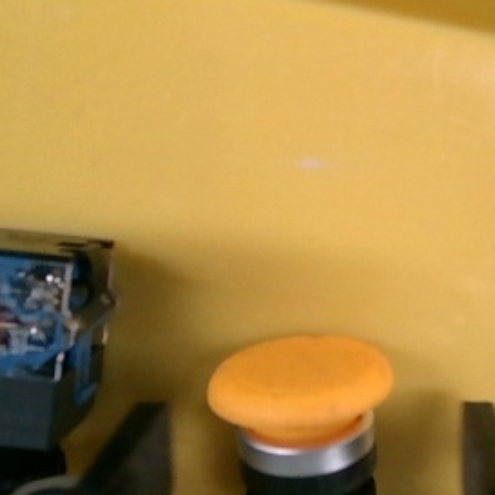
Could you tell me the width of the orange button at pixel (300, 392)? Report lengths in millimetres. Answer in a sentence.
A grasp on the orange button at pixel (300, 392) requires a jaw opening of about 37 mm.
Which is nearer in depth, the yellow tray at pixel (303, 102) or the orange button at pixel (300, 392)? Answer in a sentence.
The nearer to the camera, of the yellow tray at pixel (303, 102) and the orange button at pixel (300, 392), is the orange button.
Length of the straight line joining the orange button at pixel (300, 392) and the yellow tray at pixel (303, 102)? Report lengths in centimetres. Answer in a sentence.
The vector from the orange button at pixel (300, 392) to the yellow tray at pixel (303, 102) has a length of 6.5 cm.
